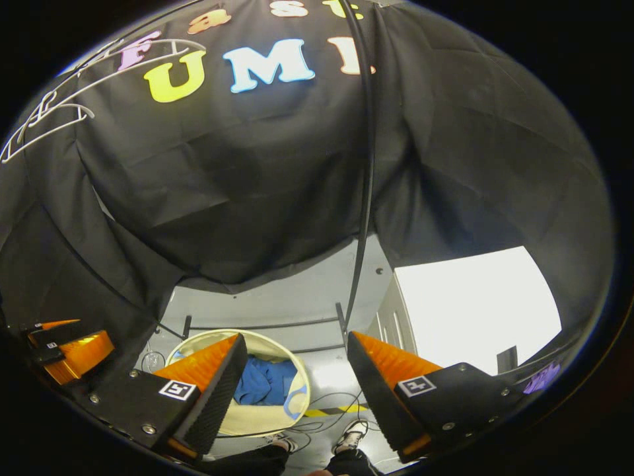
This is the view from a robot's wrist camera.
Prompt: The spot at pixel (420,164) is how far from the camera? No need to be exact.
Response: 89cm

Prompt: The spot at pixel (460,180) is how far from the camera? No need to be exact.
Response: 66cm

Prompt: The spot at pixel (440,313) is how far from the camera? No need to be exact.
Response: 36cm

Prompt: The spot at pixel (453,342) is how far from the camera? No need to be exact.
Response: 30cm

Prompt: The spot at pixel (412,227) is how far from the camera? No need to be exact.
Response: 112cm

